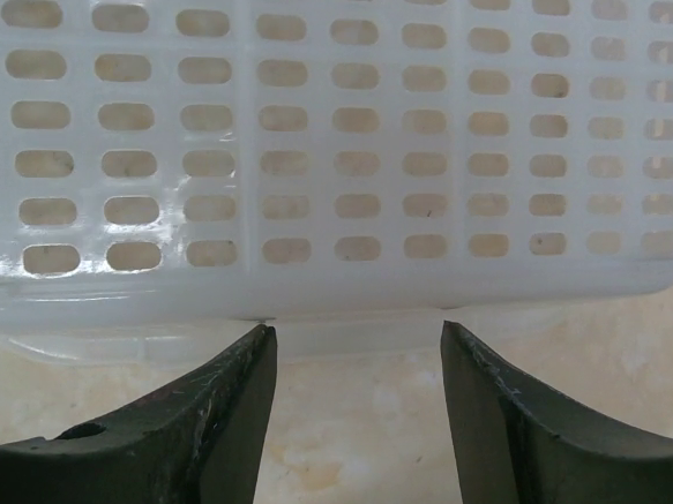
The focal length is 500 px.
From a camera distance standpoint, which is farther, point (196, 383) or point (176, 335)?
point (176, 335)

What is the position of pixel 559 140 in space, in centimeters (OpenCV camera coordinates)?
(9.5, -4.8, 20.8)

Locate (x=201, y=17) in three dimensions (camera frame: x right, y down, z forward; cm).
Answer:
(-4.8, -8.3, 18.2)

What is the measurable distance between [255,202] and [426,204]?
67 millimetres

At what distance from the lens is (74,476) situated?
0.048 m

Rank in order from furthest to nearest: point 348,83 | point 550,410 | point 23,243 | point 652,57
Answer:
point 652,57 → point 348,83 → point 23,243 → point 550,410

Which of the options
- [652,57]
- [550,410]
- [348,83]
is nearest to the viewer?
[550,410]

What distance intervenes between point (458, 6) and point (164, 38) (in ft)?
0.372

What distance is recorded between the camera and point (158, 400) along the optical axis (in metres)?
0.090

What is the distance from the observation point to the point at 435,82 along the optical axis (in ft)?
0.652

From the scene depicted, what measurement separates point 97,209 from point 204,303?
49mm

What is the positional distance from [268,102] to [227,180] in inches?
1.29

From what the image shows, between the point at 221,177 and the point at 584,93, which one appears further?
the point at 584,93

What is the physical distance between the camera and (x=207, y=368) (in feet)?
0.338

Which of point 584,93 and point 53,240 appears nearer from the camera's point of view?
point 53,240

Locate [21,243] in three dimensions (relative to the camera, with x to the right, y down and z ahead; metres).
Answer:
(-0.104, -0.003, 0.172)

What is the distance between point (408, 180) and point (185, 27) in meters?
0.098

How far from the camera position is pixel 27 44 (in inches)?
6.67

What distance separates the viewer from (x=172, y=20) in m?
0.179

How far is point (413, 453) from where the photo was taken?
228 mm

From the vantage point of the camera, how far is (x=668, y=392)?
0.245m

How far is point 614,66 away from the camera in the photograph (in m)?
0.211

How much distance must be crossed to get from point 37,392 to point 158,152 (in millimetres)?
109
